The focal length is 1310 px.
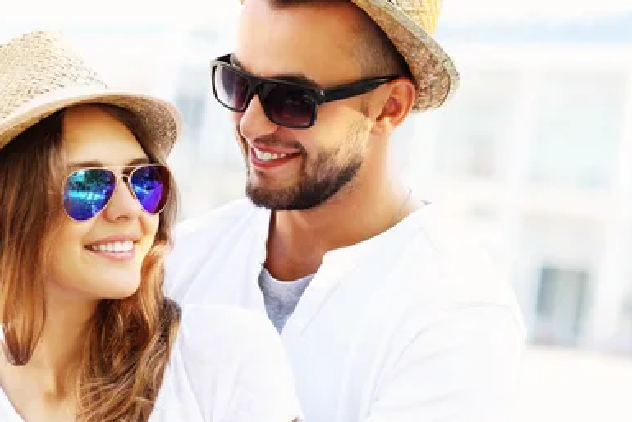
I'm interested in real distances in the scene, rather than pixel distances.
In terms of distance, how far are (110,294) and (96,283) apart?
0.10 feet

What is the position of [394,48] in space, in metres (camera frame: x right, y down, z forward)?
(0.16, -0.34, 2.72)

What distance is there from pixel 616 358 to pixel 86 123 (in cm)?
2263

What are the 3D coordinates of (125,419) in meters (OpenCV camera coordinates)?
(-0.30, 0.32, 2.03)

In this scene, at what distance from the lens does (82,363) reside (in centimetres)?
218

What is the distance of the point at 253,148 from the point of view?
8.81 feet

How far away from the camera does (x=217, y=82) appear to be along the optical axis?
2.79 m

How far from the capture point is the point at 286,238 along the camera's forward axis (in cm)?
275

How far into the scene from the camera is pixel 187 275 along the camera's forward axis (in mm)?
2781

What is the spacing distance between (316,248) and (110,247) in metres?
0.66

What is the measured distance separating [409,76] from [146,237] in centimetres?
83

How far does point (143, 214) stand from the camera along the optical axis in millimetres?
2154

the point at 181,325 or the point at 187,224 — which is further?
the point at 187,224

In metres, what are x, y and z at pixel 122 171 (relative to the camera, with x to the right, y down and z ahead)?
(-0.32, -0.06, 2.12)

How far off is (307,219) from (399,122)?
1.04 ft

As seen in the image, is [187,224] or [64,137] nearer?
[64,137]

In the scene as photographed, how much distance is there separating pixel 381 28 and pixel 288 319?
62cm

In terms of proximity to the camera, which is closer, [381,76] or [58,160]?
[58,160]

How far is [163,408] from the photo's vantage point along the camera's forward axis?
6.83 ft

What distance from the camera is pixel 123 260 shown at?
7.00 ft

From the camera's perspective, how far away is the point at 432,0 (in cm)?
271
